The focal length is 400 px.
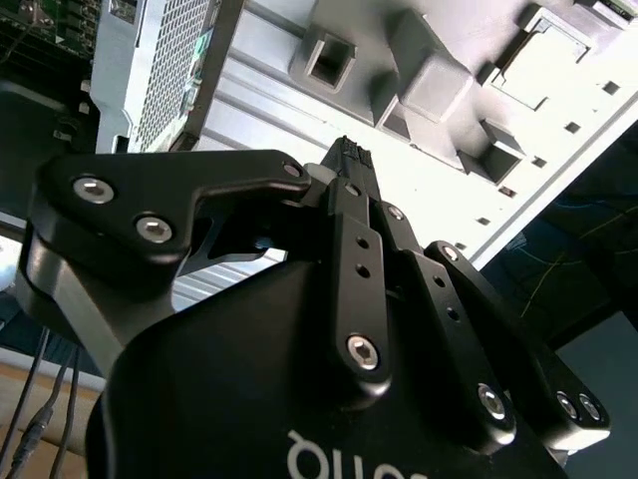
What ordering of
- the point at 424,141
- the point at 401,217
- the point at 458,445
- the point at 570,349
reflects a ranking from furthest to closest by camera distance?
the point at 570,349 > the point at 424,141 > the point at 401,217 > the point at 458,445

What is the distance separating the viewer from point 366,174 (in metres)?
0.153

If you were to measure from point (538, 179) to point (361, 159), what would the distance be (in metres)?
0.303

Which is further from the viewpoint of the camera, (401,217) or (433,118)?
(433,118)

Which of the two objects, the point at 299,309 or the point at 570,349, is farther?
the point at 570,349

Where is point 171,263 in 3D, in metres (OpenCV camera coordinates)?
(-0.027, 0.005, 0.073)

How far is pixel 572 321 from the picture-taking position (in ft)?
5.578

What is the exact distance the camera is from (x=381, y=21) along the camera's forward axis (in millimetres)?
305

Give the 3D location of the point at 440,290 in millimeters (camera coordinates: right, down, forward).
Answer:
(31, 13, 99)

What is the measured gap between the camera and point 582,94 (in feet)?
1.099

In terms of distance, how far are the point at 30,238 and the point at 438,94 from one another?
0.184 metres

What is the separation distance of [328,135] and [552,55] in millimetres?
189

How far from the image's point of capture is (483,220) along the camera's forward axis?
428mm

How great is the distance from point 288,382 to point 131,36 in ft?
0.547

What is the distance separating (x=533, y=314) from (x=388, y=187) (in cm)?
159.5

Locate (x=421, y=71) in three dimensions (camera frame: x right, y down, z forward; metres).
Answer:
(0.051, -0.082, 0.194)

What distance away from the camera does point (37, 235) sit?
0.075 metres

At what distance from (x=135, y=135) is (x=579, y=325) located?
197.5cm

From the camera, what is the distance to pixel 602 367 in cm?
157.4

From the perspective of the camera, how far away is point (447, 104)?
20.2cm

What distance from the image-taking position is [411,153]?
1.240ft

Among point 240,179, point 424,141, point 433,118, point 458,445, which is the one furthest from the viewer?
point 424,141

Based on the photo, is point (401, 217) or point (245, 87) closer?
point (401, 217)
